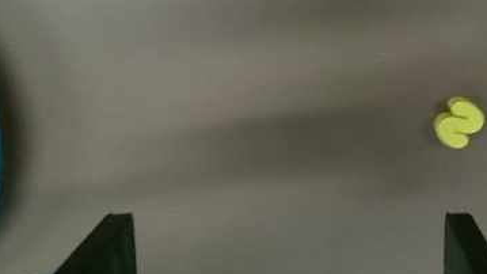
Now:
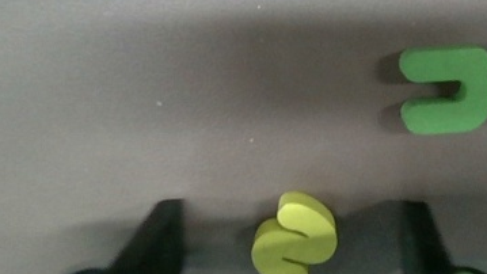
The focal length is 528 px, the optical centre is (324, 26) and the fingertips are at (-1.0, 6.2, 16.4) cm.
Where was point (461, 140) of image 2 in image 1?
out of view
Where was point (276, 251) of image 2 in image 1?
[450, 128]
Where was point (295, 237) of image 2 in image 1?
[460, 119]
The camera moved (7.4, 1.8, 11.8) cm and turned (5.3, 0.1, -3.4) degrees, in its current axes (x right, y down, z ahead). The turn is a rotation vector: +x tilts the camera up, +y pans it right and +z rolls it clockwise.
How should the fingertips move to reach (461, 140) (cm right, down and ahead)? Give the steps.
Match in image 1: out of view, so can't triangulate
Estimated depth ≈ 15.0 cm
Right of the camera = (x − centre x) × depth ÷ focal length = (461 − 324) × 15.0 ÷ 528 = 3.9 cm
Down from the camera = (y − centre y) × depth ÷ focal length = (140 − 26) × 15.0 ÷ 528 = 3.2 cm
From the fingertips = (right, down, depth) − fingertips = (3.9, 3.2, 15.0) − (-1.0, 6.2, 16.4) = (4.9, -3.0, -1.4) cm
Between the fingers? no
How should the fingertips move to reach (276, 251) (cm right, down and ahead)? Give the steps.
Match in image 1: (450, 128)
Lens distortion: small
Corrected for the turn = (450, 128) rotated by (-5.3, -0.1, 3.4) degrees = (444, 187)
Parallax in x = 444 − 276 = 168 px
Pixels from centre = 444 − 324 = 120 px
Depth = (focal length × move right − pixels from centre × move ahead) ÷ parallax = (528 × 7.4 − 120 × 11.8) ÷ 168 = (3907.2 − 1416) ÷ 168 = 2491.2 ÷ 168 = 14.8 cm
Right of the camera = (x − centre x) × depth ÷ focal length = (276 − 324) × 14.8 ÷ 528 = -1.3 cm
Down from the camera = (y − centre y) × depth ÷ focal length = (251 − 26) × 14.8 ÷ 528 = 6.3 cm
From the fingertips = (right, down, depth) − fingertips = (-1.3, 6.3, 14.8) − (-1.0, 6.2, 16.4) = (-0.3, 0.1, -1.6) cm
Between the fingers? yes
